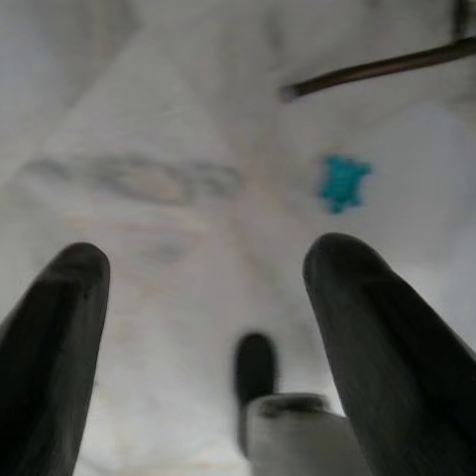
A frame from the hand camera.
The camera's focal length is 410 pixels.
| the small blue toy at (343, 182) len | 9.5 centimetres. |
| the small blue toy at (343, 182) depth value | 64.8 centimetres. |
| the small blue toy at (343, 182) real width | 6.3 centimetres. |
